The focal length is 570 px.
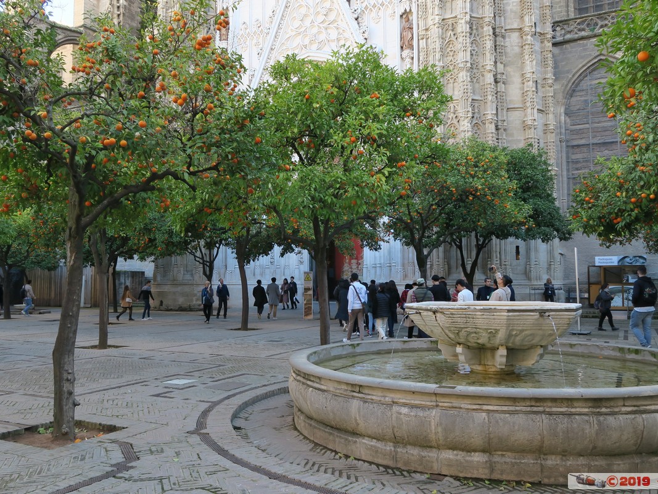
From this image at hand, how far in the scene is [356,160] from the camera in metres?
11.1

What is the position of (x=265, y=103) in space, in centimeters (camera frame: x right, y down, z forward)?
(-92, -208, 826)

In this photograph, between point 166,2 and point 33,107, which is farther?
point 166,2

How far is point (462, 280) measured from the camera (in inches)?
482

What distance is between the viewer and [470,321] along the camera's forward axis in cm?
581

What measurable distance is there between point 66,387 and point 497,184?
1566cm

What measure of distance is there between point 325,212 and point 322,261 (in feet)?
4.89

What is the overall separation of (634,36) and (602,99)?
2.65 ft

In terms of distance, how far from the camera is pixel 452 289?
25501 mm

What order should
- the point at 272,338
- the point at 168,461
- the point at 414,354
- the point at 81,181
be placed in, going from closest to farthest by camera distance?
the point at 168,461
the point at 81,181
the point at 414,354
the point at 272,338

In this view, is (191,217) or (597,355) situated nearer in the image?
(597,355)

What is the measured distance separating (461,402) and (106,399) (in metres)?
5.27

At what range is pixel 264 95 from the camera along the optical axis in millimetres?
11854

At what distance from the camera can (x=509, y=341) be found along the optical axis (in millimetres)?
5910

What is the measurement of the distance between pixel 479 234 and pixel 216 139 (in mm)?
17806

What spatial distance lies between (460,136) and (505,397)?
22987 mm

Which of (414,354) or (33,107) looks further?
(414,354)

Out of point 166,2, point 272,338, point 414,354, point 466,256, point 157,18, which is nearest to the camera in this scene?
point 157,18

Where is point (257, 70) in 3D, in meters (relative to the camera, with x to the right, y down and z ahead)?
(-4.00, -9.87, 31.80)

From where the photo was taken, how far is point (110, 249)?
23.6 m

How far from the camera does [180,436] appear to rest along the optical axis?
597 cm

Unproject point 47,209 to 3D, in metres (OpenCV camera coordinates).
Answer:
(-4.02, -0.53, 8.08)

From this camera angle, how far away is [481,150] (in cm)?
2086
